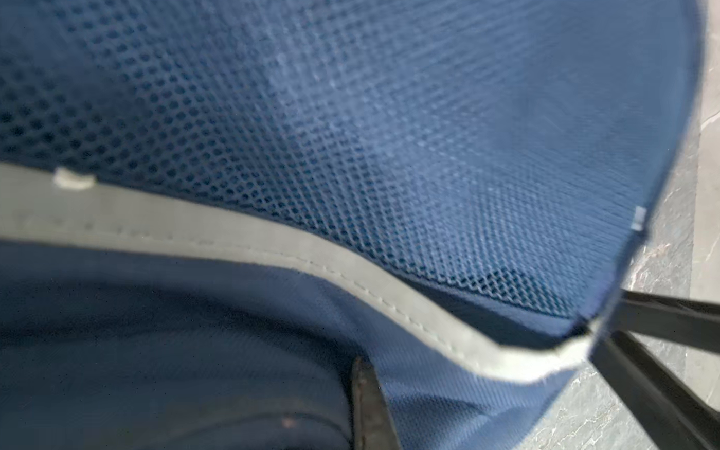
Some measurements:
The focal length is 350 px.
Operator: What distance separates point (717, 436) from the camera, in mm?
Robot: It's roughly 109 millimeters from the lens.
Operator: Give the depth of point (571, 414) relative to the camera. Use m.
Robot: Somewhere near 0.302 meters.
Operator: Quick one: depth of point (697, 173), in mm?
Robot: I'd estimate 455 millimeters.
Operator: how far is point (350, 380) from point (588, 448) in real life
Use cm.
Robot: They're about 33.3 centimeters apart.
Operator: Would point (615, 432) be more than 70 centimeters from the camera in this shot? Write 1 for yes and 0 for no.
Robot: 0
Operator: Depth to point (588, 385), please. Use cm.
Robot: The camera is 31.7 centimeters from point (588, 385).
